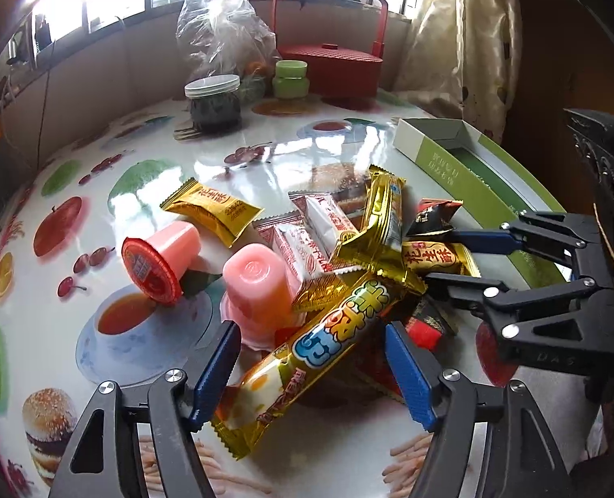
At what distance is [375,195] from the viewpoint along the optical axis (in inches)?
5.92

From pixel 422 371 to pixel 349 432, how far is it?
59 millimetres

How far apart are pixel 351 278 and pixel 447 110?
0.677 meters

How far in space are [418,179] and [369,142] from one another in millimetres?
77

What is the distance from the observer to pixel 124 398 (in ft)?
0.184

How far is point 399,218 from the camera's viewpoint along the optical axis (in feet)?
0.457

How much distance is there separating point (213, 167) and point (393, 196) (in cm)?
16.5

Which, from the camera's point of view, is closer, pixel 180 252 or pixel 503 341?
pixel 503 341

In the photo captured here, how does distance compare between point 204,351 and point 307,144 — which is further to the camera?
point 307,144

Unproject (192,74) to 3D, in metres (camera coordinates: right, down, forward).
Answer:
(-0.180, -0.278, 0.290)

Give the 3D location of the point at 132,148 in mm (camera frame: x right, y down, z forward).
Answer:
(-232, -138, 252)

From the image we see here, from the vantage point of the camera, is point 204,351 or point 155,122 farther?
point 155,122

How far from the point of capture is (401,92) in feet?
1.925

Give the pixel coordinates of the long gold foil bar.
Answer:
(311,354)

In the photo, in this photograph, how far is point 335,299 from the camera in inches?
4.85

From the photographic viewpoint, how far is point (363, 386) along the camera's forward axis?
0.370 ft

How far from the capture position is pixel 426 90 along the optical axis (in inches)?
21.68

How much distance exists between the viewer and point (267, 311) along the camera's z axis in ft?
0.342
